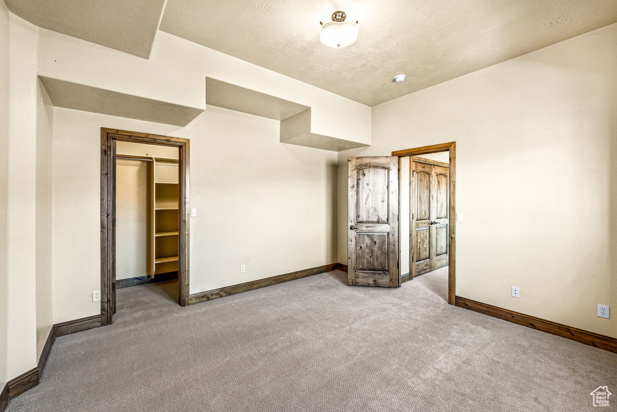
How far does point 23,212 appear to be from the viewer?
1.90 m

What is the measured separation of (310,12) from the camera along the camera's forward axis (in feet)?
7.58

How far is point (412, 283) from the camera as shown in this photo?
4430 mm

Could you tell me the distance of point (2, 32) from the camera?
1.71 metres

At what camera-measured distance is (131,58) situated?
2496 millimetres

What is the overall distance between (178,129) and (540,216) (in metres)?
4.33

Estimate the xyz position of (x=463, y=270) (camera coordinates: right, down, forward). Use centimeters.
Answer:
(201, 84, 346)

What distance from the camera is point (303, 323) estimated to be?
2951 mm

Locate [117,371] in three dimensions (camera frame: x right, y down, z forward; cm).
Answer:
(-151, 131, 209)

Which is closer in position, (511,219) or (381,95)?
(511,219)

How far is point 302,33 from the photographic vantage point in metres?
2.60

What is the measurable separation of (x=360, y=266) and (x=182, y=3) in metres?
3.93

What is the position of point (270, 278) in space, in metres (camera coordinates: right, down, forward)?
(-0.61, 1.17, 4.30)

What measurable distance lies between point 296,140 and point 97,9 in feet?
9.05

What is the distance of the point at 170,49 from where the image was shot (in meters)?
2.68

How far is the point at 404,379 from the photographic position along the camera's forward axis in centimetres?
201

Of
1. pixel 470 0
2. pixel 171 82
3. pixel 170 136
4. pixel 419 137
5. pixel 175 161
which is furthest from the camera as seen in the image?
pixel 175 161

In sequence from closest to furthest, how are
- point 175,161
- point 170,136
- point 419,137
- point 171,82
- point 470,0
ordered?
point 470,0 → point 171,82 → point 170,136 → point 419,137 → point 175,161

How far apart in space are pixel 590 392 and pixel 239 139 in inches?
171

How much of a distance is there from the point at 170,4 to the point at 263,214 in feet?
9.04

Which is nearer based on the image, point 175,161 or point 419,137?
point 419,137

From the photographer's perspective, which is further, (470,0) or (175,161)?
(175,161)

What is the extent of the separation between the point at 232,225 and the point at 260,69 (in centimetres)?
214
